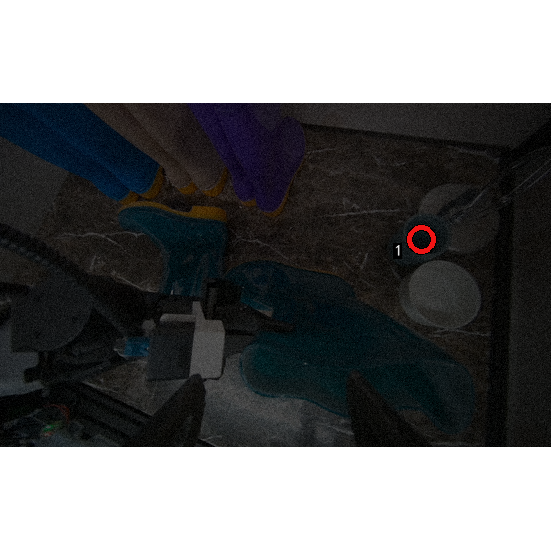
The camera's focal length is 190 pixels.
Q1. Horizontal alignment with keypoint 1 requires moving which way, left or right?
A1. right

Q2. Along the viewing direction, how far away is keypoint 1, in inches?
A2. 14.7 in

